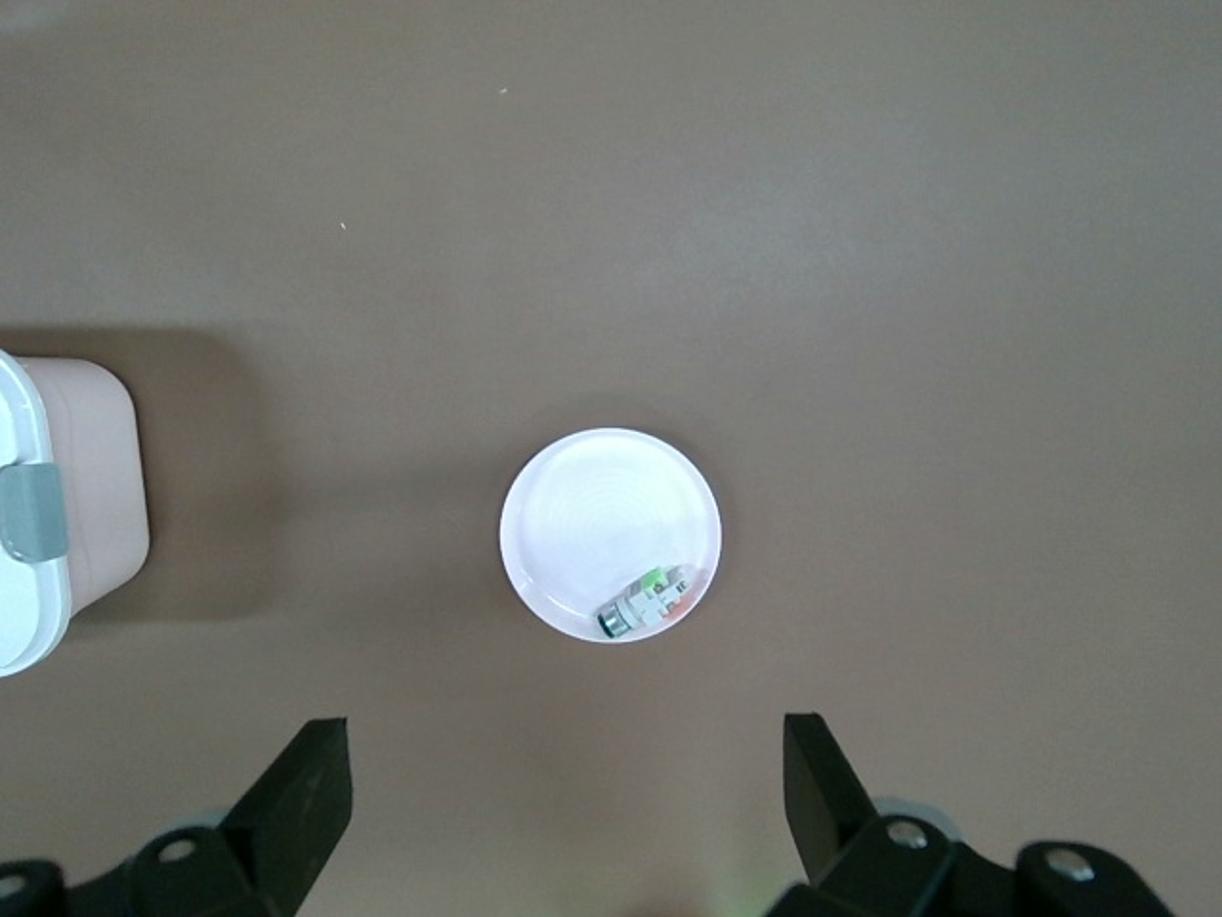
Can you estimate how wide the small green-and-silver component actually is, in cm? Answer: 3.9
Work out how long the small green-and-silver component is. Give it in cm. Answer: 9.0
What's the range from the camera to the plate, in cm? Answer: 62.6
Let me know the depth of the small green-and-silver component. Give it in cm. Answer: 60.8
